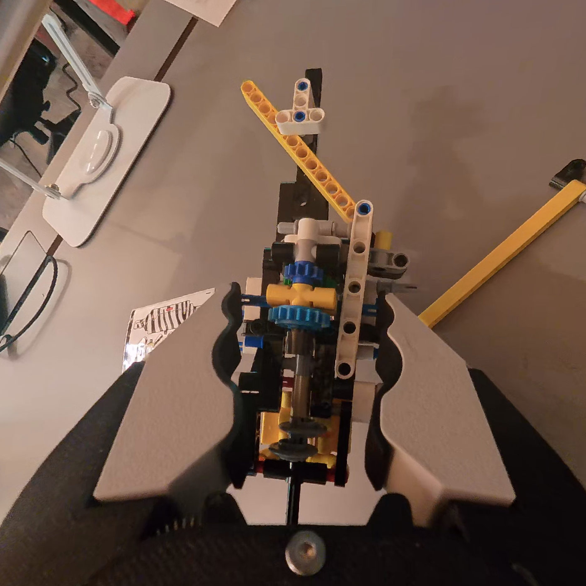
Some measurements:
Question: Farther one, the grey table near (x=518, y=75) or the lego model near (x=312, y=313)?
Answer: grey table

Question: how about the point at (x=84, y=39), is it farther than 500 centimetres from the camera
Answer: no

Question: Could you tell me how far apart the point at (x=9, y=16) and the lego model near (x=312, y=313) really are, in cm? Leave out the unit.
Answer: 38.2

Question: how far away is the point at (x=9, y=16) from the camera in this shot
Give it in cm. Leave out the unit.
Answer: 31.2

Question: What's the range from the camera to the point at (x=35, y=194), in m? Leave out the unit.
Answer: 0.559

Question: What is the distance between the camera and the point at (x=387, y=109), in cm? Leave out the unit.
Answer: 25.0

